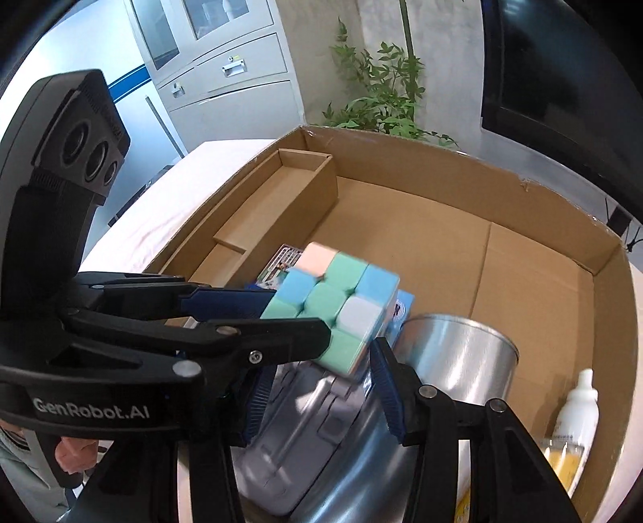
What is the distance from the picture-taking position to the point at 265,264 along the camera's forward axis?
0.217 meters

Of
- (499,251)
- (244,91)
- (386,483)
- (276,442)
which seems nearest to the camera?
(386,483)

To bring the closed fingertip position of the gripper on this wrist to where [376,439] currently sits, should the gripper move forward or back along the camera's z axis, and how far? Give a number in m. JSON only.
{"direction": "back", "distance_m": 0.025}

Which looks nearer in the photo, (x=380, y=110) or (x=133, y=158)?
(x=380, y=110)

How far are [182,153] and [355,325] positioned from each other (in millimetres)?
1461

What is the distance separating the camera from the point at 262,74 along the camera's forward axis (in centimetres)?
49.8

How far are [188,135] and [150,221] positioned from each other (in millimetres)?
808

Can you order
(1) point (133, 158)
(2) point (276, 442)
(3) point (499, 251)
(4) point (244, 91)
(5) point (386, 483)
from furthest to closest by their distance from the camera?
(1) point (133, 158) > (4) point (244, 91) > (3) point (499, 251) > (2) point (276, 442) > (5) point (386, 483)

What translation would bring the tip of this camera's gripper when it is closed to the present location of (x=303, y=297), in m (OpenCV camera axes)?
(-0.011, -0.026, 0.001)

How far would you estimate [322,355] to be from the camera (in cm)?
11.3

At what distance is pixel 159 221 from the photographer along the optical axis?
15.61 inches

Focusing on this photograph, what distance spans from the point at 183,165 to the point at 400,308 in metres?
0.637

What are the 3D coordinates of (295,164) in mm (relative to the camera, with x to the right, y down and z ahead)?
(-31, -137, 274)

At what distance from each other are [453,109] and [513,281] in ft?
2.517

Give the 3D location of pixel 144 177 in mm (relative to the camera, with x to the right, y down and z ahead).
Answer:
(-1097, -624, 1141)

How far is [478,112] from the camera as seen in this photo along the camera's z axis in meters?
0.562

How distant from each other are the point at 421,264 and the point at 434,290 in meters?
0.031

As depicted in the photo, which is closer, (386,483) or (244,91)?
(386,483)

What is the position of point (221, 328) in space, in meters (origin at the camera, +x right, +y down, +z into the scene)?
(-0.034, 0.017, 0.077)

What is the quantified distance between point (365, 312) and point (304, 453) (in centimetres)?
9.3

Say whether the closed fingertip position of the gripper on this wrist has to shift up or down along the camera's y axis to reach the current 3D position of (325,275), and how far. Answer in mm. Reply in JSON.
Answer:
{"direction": "up", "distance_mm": 38}

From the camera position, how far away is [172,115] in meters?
0.848

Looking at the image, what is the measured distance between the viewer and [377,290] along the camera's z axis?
126mm

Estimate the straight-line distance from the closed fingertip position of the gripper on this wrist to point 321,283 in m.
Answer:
0.034

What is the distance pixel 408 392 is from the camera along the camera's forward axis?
0.075 m

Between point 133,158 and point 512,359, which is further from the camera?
point 133,158

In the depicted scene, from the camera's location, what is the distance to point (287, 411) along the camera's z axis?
13.4cm
